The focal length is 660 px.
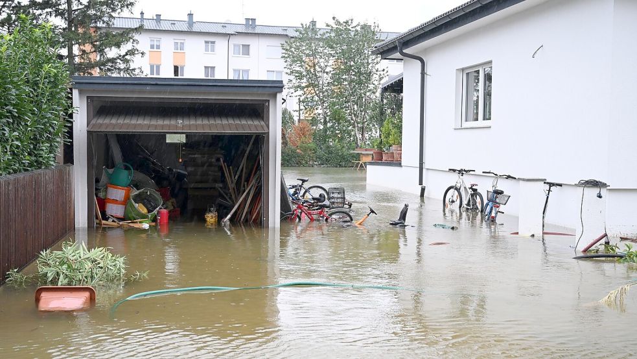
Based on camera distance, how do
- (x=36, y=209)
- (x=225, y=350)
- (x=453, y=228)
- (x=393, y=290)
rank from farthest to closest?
(x=453, y=228) > (x=36, y=209) > (x=393, y=290) > (x=225, y=350)

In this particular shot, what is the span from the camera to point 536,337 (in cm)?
559

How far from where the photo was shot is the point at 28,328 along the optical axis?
5676 millimetres

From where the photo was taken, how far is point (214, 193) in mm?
16062

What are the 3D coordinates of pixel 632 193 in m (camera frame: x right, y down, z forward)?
(5.37, 0.24, 11.36)

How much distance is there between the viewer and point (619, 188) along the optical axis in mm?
11250

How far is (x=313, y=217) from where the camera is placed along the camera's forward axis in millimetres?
13781

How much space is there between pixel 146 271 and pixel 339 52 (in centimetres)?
3601

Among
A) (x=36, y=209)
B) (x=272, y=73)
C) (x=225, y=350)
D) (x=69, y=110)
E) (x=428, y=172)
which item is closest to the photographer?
(x=225, y=350)

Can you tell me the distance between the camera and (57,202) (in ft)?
33.6

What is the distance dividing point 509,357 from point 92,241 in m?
7.27

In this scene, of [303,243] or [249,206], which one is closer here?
[303,243]

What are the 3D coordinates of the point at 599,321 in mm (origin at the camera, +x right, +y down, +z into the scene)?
(2573, 1301, 6094)

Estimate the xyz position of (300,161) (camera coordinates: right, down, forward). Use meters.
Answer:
(-1.04, -1.01, 38.22)

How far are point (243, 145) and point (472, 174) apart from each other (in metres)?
5.66

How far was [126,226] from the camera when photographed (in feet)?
39.7

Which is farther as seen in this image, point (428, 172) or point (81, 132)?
point (428, 172)

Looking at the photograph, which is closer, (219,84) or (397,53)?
(219,84)

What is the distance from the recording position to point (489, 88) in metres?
15.8

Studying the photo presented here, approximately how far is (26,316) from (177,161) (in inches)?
494

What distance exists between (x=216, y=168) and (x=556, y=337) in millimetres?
11381

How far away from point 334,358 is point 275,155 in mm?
7657

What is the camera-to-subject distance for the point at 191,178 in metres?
16.0
